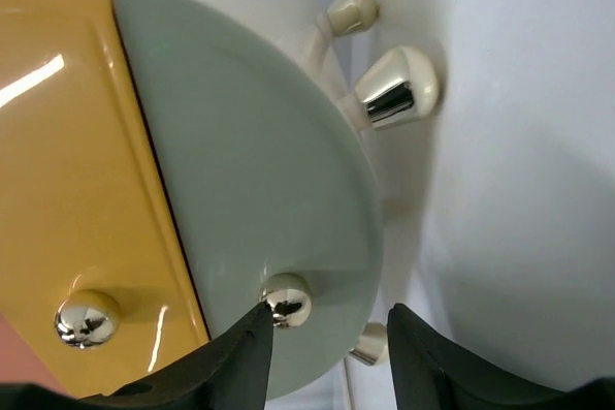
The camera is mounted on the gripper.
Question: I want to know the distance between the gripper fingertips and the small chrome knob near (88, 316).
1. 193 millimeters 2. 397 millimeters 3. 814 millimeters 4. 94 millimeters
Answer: 4

